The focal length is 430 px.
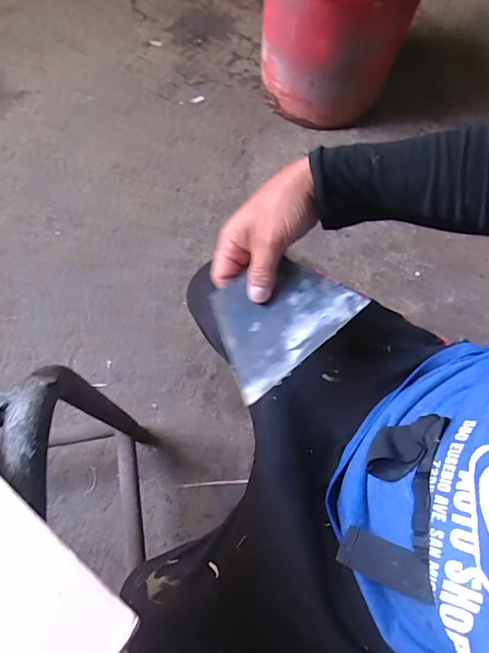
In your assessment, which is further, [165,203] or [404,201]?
[165,203]

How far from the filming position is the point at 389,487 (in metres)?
0.369

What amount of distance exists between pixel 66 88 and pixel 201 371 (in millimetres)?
709

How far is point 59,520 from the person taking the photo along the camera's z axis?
2.190 feet

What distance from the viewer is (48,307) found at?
792mm

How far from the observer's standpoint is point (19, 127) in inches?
36.29

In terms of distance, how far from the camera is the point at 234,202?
0.877m

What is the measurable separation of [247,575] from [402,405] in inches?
9.26

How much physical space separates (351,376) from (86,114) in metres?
0.812

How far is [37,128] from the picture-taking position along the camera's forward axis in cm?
92.1

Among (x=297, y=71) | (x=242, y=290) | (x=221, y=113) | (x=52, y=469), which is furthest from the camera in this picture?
(x=221, y=113)

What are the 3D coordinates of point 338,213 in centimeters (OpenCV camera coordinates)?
(8.5, -10.1, 38.4)

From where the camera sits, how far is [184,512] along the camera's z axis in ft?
2.243

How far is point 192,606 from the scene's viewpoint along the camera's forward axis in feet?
1.452

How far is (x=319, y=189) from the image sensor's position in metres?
0.369

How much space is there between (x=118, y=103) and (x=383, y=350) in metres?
0.816

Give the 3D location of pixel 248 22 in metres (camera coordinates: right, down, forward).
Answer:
(0.009, -0.738, 1.040)

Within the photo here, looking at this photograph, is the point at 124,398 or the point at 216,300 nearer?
the point at 216,300

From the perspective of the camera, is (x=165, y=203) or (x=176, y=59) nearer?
(x=165, y=203)

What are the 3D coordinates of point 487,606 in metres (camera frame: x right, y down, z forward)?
(0.137, 0.158, 0.242)

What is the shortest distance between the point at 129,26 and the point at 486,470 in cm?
118.5

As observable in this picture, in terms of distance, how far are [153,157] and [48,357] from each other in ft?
1.511

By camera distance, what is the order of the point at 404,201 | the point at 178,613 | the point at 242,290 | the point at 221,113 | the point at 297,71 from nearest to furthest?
the point at 404,201 → the point at 242,290 → the point at 178,613 → the point at 297,71 → the point at 221,113
